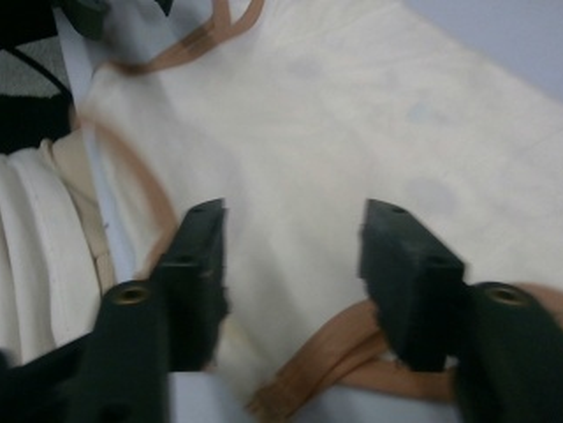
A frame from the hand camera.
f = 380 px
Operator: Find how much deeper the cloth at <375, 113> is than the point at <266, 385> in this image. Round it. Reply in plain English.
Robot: Behind the point at <266, 385>, at a greater camera distance, sits the cloth at <375, 113>, by 0.08 m.
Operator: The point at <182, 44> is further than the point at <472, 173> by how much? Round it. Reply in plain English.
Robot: From the camera, the point at <182, 44> is more distant than the point at <472, 173> by 0.07 m.
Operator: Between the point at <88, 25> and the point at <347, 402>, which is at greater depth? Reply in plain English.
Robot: Of the point at <88, 25> and the point at <347, 402>, the more distant from the viewpoint is the point at <88, 25>.
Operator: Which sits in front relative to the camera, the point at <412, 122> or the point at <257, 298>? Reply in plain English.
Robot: In this photo, of the point at <412, 122> and the point at <257, 298>, the one closer to the camera is the point at <257, 298>.
